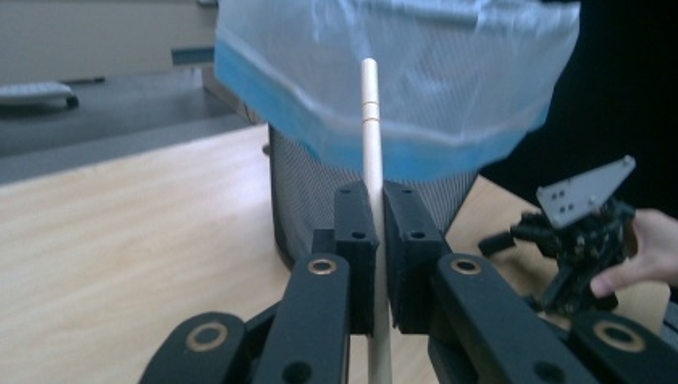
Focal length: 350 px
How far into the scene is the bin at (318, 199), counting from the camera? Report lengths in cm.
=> roughly 29.4 centimetres
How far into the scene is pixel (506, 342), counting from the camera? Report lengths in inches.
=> roughly 2.0 inches
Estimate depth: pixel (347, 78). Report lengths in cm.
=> roughly 20.1 centimetres
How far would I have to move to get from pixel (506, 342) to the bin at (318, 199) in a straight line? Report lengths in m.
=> roughly 0.247 metres
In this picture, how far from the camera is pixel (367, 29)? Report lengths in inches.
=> roughly 7.2 inches
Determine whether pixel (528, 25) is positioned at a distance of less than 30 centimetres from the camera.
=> yes
